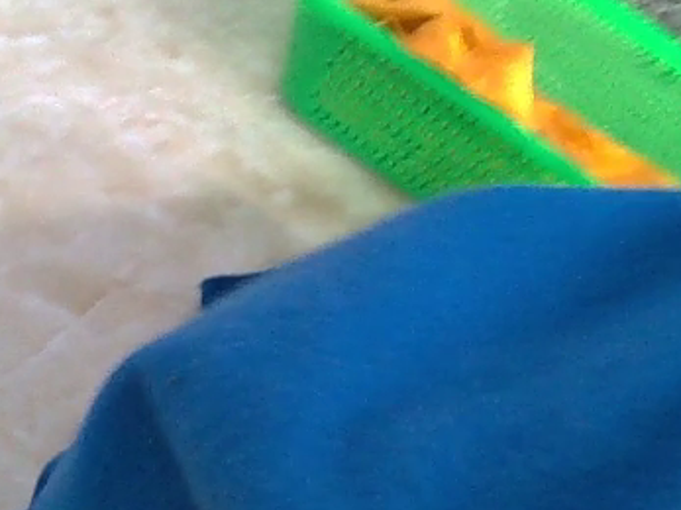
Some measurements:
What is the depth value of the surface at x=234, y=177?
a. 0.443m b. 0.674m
a
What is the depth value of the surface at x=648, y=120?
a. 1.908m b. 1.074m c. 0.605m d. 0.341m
c
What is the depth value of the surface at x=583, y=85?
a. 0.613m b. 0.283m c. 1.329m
a
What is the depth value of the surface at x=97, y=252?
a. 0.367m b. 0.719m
a
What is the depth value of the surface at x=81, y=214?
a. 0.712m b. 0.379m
b
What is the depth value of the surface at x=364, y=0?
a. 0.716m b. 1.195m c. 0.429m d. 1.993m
c
